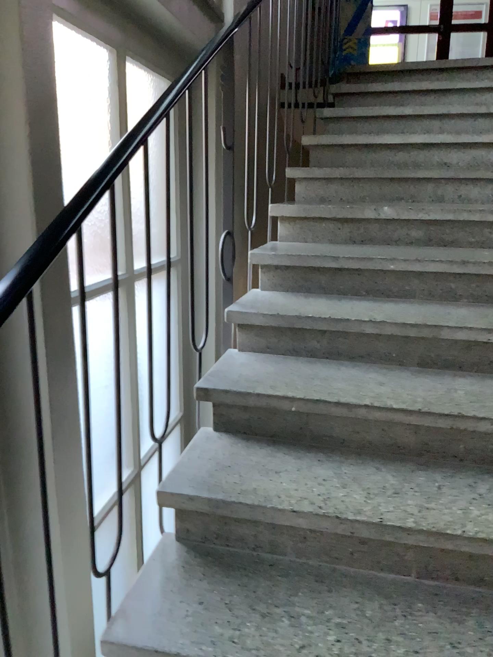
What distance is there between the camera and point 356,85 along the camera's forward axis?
3.45m

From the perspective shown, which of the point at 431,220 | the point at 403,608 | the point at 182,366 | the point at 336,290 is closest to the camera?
the point at 403,608

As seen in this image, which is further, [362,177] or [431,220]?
[362,177]

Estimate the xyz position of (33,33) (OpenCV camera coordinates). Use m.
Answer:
(-0.46, -0.62, 1.18)

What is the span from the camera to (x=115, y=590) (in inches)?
65.1

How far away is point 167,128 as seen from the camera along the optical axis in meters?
2.57

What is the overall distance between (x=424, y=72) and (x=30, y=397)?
3145 millimetres

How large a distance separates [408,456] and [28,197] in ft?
3.95

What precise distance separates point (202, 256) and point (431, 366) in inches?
57.7

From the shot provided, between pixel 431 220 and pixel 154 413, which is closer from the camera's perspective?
pixel 431 220

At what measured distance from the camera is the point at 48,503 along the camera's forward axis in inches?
49.4

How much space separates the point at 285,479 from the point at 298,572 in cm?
23

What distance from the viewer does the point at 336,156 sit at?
2834mm

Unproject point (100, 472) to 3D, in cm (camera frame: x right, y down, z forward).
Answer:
(-41, 43, 155)

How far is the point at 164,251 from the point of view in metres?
2.49

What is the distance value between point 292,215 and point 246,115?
494 mm

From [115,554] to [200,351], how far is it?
5.00 ft

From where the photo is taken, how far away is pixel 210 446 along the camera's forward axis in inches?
64.6

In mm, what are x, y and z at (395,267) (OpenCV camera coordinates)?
(574, -208, 2094)

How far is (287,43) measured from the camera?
2.65 m

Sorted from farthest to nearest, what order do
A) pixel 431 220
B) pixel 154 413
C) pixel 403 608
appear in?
pixel 154 413 > pixel 431 220 > pixel 403 608

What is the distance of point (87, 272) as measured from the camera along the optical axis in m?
1.66

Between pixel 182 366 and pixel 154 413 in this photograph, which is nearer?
pixel 154 413
